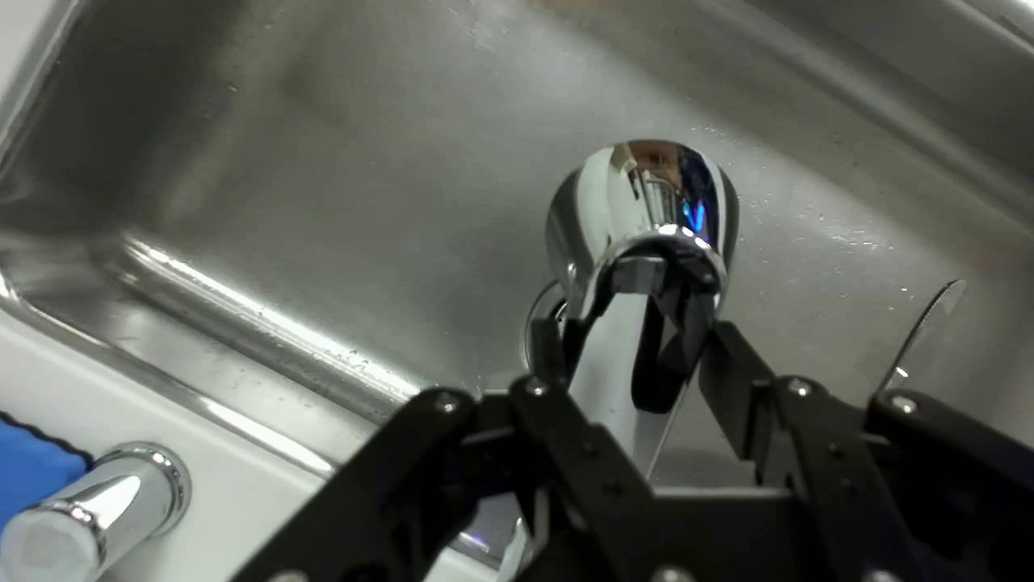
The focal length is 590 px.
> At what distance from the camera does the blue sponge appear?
~29.9 cm
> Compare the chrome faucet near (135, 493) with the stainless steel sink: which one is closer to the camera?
the chrome faucet
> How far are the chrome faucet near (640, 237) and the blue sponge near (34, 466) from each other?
~32.5 cm
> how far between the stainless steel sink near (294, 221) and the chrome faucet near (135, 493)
~23.1 cm
